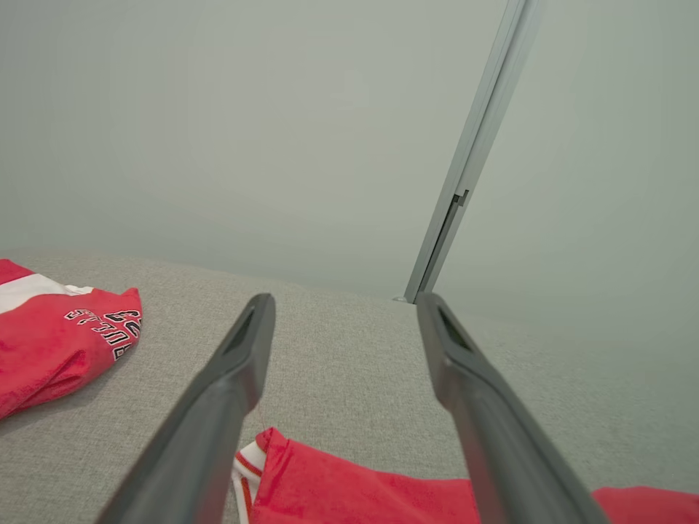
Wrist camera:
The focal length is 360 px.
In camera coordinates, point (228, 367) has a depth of 78 millimeters.
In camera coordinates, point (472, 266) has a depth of 814 millimeters.
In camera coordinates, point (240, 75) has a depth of 597 millimeters.
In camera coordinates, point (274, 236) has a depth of 723 millimeters.
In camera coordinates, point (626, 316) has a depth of 898 millimeters.
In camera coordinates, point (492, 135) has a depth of 696 millimeters.
